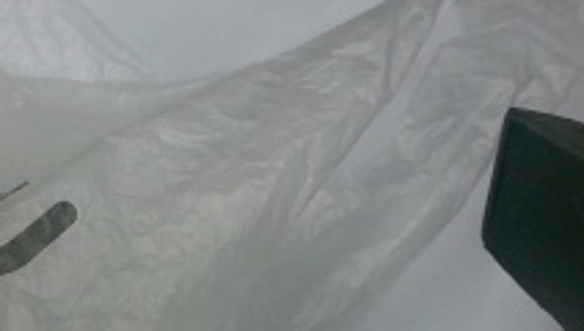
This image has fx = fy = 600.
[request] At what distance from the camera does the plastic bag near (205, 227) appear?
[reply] The camera is 21.6 centimeters from the plastic bag near (205, 227).
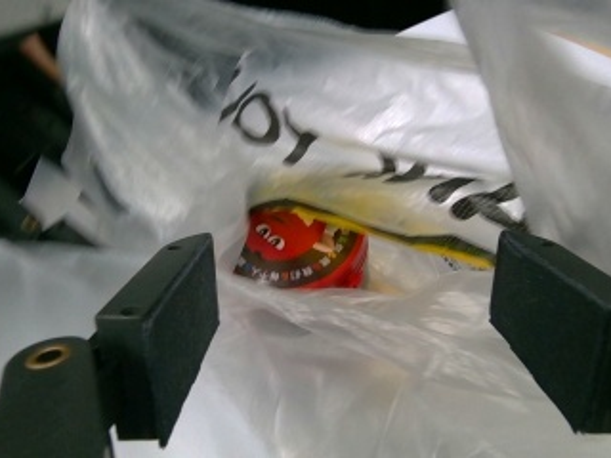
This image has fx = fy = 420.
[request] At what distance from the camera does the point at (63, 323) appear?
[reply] The camera is 25.3 centimeters from the point at (63, 323).
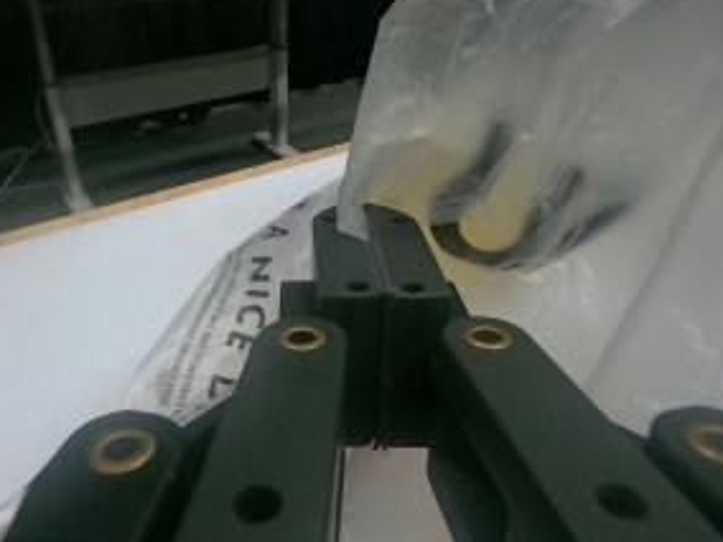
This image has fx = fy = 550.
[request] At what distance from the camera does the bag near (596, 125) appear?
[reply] The camera is 14.8 centimeters from the bag near (596, 125).
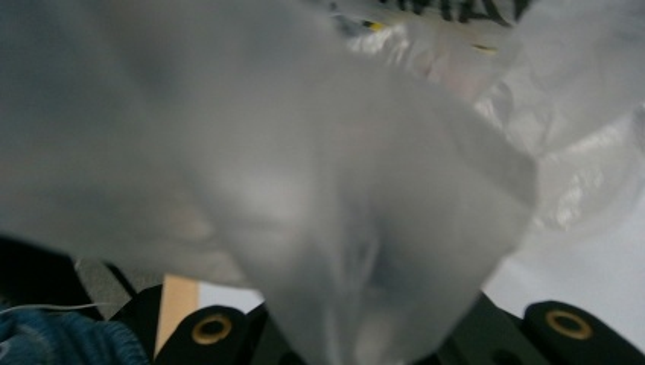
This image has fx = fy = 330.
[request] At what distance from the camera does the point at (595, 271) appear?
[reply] The camera is 21.9 centimeters from the point at (595, 271).
